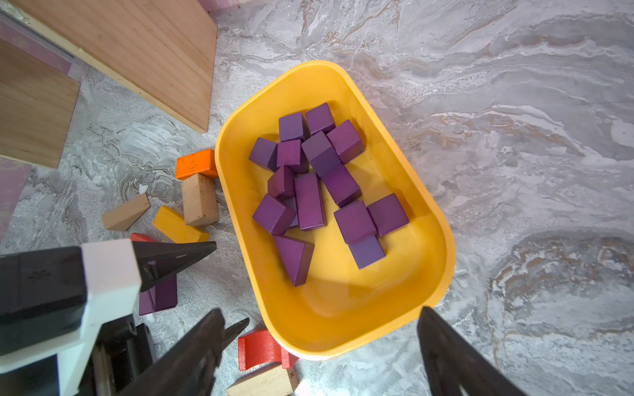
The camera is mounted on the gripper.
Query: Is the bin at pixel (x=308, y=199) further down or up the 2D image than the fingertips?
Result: up
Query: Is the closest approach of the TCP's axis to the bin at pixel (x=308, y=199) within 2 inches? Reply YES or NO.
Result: YES
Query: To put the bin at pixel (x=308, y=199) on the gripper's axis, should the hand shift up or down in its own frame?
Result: down
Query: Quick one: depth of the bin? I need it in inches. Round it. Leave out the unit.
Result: 10
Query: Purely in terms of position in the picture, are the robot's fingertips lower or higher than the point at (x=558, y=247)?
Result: lower
